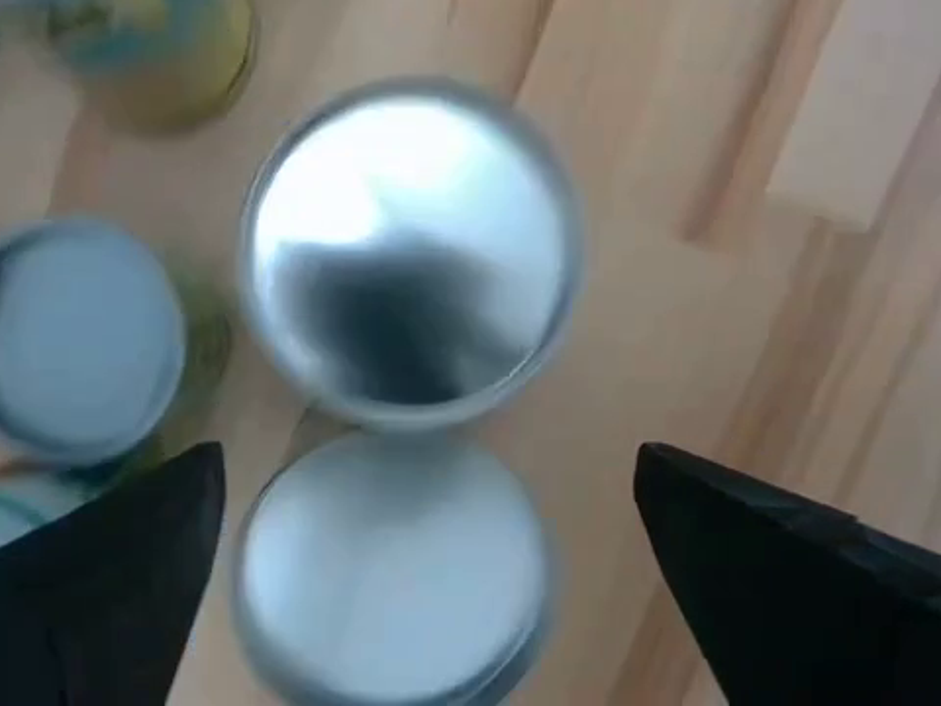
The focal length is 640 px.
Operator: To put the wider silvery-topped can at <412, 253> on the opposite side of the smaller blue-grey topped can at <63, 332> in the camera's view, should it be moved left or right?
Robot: Left.
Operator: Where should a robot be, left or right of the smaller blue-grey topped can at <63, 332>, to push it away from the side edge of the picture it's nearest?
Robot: Left.
